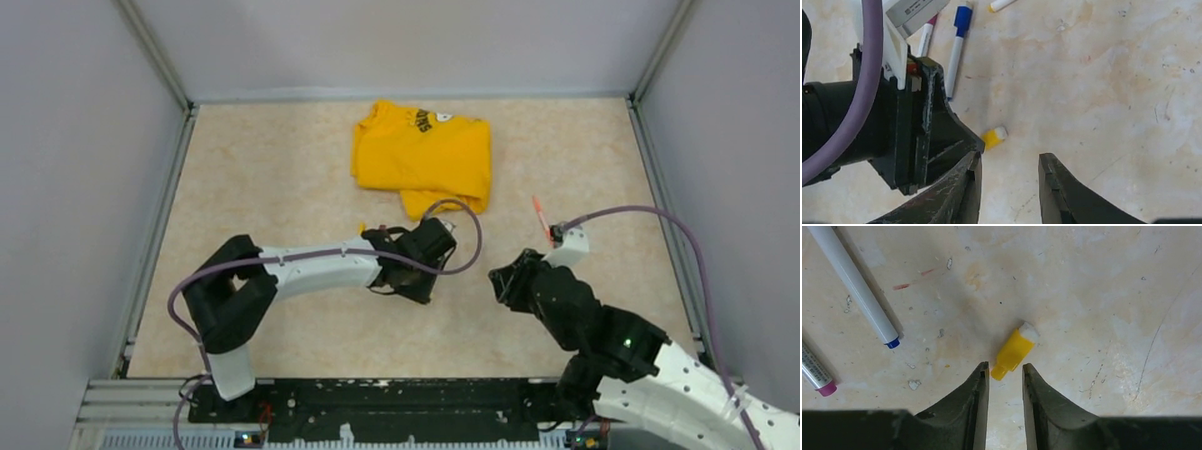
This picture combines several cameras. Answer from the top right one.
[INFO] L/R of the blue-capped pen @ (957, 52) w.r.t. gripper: left
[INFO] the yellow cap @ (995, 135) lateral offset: left 2.0 cm
